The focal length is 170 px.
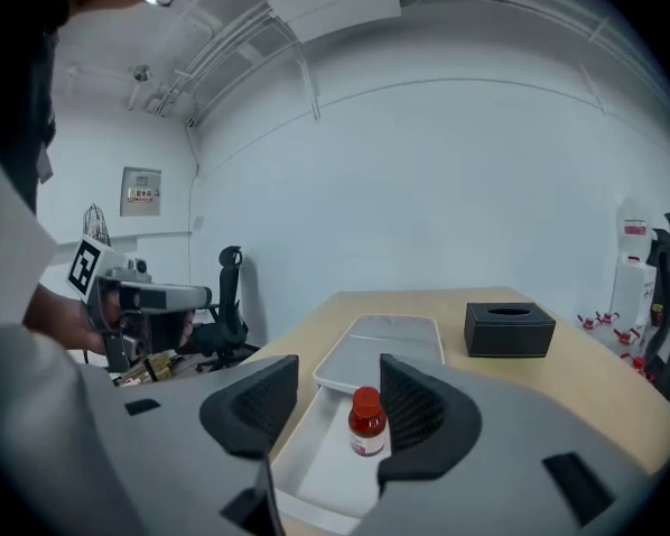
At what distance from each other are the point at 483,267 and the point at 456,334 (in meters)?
0.627

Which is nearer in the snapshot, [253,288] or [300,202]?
[300,202]

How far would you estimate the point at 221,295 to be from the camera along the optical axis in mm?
1120

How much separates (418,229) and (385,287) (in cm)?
39.3

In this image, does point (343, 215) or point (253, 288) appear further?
point (253, 288)

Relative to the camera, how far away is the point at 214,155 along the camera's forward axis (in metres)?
1.521

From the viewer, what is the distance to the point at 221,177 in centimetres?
150.0

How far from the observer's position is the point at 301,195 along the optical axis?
1151mm

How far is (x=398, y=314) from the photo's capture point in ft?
2.053

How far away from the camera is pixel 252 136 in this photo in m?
1.269

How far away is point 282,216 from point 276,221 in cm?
7.5

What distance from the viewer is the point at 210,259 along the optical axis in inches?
67.78

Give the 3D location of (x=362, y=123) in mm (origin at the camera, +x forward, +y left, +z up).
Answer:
(911, -175, 944)

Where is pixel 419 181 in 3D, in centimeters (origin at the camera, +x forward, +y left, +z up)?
(84.6, -47.9, 49.8)

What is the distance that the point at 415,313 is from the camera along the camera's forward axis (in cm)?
61.0

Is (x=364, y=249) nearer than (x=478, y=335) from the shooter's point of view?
No

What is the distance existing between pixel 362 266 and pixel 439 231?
0.499 metres

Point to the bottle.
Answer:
[368, 424]
